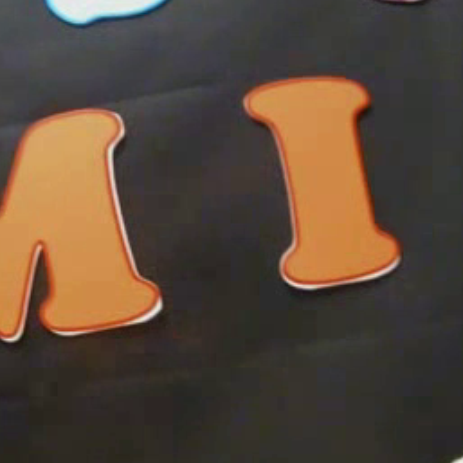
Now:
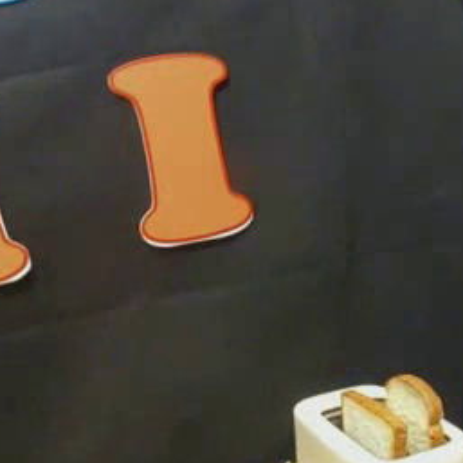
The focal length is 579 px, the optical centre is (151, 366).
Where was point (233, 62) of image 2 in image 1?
[374, 87]
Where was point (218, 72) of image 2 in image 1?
[360, 98]
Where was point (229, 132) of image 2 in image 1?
[373, 163]
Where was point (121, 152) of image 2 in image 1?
[260, 182]
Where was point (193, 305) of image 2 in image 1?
[336, 351]
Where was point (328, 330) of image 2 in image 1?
out of view
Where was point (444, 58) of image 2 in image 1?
out of view
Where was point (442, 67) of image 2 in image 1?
out of view
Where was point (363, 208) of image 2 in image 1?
out of view
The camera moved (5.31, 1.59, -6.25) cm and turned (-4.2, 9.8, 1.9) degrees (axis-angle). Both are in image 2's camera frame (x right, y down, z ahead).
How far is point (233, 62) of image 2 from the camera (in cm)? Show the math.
Same point in image 1: (374, 87)
Lens distortion: too large to triangulate
Estimated depth: about 71.9 cm
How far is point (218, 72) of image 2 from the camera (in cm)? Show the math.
Same point in image 1: (360, 98)
Lens distortion: too large to triangulate
Estimated depth: about 72.0 cm
